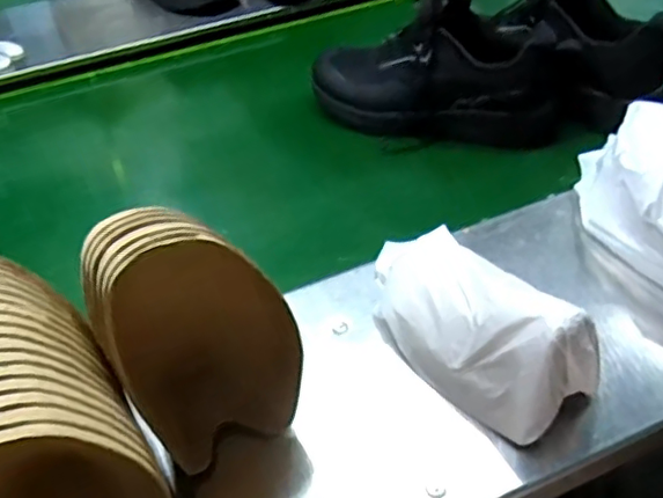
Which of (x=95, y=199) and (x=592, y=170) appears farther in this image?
(x=95, y=199)

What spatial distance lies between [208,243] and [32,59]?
1.095 metres

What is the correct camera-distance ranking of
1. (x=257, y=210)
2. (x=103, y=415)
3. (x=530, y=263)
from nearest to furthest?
1. (x=103, y=415)
2. (x=530, y=263)
3. (x=257, y=210)

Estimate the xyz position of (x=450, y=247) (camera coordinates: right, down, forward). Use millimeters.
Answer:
(98, -1, 539)

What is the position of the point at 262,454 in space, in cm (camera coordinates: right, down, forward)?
(-5.1, 15.0, 47.6)

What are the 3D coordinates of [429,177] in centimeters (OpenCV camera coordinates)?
(10.9, -7.9, 72.2)

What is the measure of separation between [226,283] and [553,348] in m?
0.208

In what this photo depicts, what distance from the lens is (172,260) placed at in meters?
0.362

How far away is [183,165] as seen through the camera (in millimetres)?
752

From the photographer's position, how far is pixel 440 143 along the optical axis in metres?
0.750

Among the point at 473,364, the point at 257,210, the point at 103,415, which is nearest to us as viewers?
the point at 103,415

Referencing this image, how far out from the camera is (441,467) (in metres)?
0.532

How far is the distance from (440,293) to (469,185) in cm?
25.7

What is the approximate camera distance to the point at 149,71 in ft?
2.960

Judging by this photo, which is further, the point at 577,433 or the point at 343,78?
the point at 343,78

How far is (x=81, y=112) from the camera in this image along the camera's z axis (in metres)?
0.850

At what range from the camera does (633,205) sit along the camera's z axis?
54.2 centimetres

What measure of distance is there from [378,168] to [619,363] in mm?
344

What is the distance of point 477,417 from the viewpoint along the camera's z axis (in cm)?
46.2

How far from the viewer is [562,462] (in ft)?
1.444

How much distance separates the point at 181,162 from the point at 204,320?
392mm

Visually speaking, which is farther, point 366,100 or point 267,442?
point 366,100

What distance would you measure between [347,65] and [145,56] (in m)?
0.347
